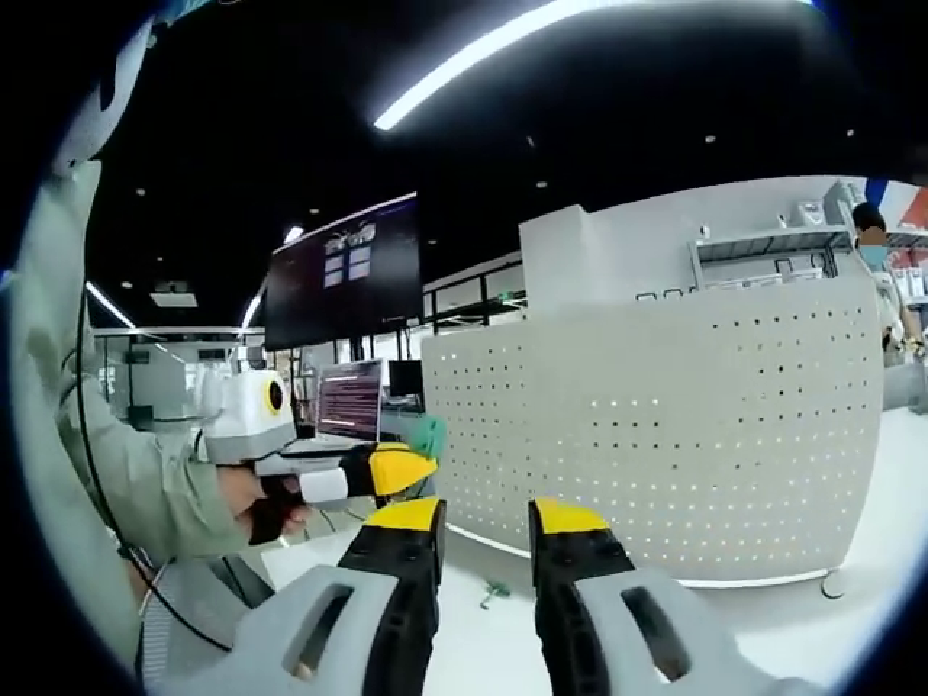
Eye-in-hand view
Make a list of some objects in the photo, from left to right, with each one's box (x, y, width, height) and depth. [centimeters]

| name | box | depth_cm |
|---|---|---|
| large black monitor | [265, 194, 158, 157] | 73.5 |
| laptop | [286, 360, 97, 94] | 83.8 |
| black computer monitor | [389, 360, 34, 37] | 289.8 |
| small green object | [480, 580, 30, 30] | 33.3 |

